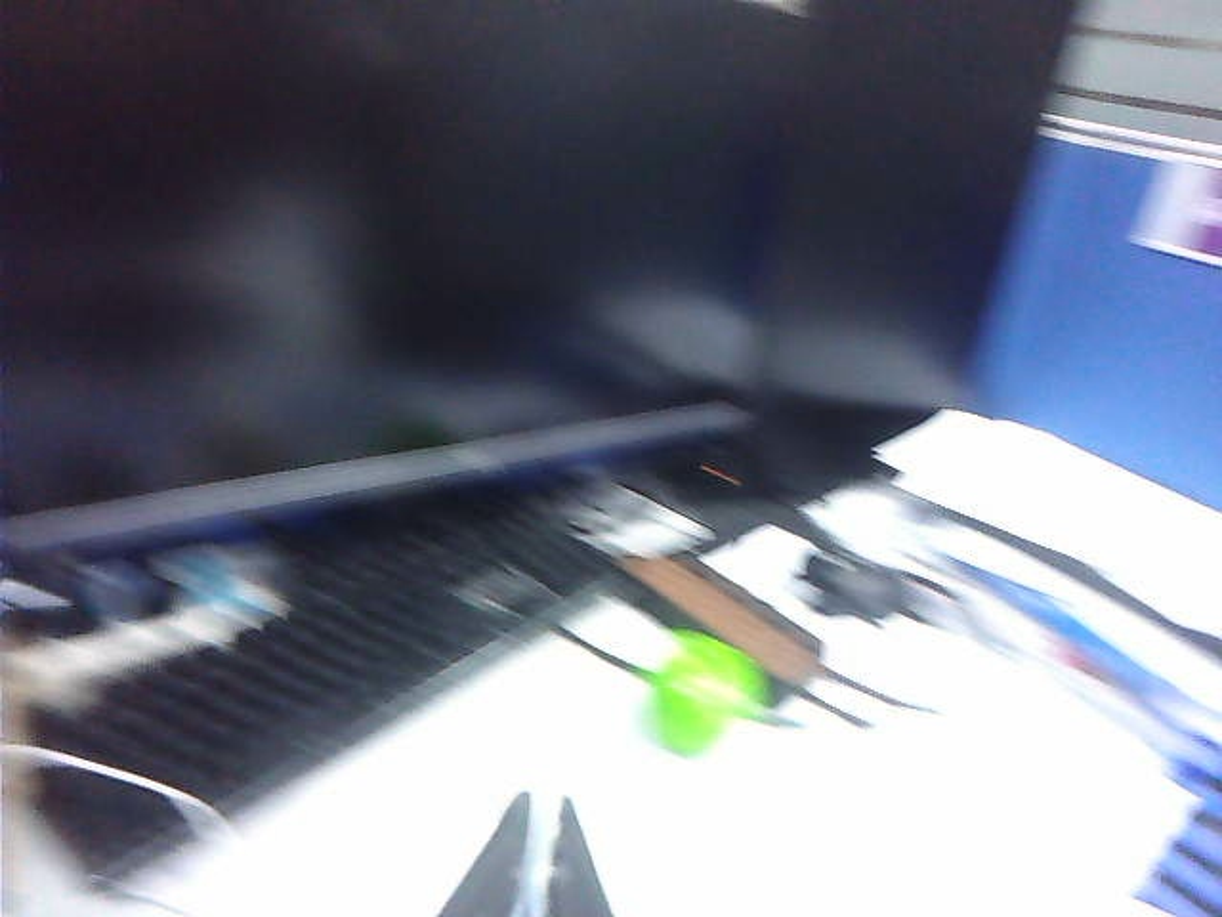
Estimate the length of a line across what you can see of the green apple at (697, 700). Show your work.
Actual span ≈ 8.6 cm
Endpoints: (661, 746), (738, 650)
Span in pixels = √((738 - 661)² + (746 - 650)²) = 123 px
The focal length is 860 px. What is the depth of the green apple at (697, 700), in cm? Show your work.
Depth = focal length · actual span / span in pixels = 860 · 8.6 / 123 = 60.1 cm
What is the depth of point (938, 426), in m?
1.05
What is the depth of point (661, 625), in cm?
76.2
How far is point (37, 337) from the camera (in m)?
0.46
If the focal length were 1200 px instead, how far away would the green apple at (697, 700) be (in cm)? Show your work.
Depth = focal length · actual span / span in pixels = 1200 · 8.6 / 123 = 83.9 cm
